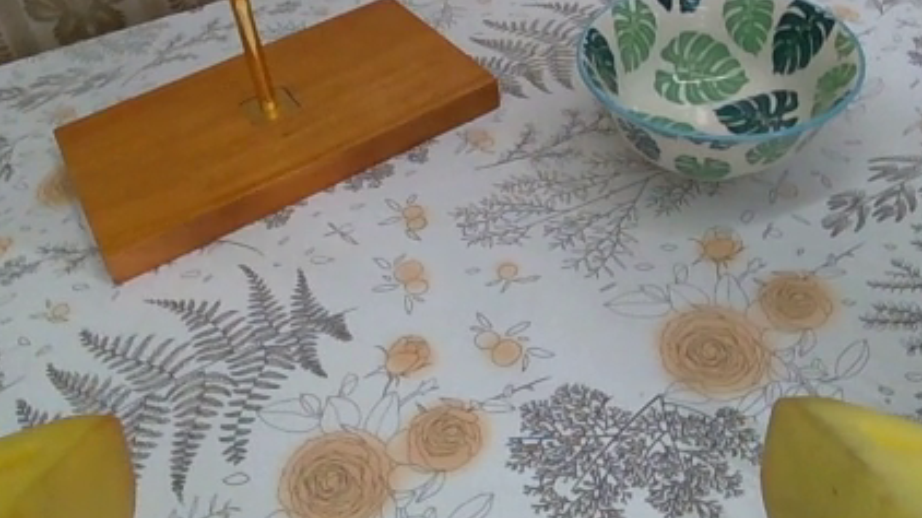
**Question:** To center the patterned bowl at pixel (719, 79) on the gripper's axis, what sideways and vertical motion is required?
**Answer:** 142 mm to the right and 88 mm down

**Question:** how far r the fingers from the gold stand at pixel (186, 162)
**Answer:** 351 mm

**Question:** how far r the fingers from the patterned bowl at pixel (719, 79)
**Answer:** 367 mm

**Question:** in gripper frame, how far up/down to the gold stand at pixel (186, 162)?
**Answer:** 124 mm down

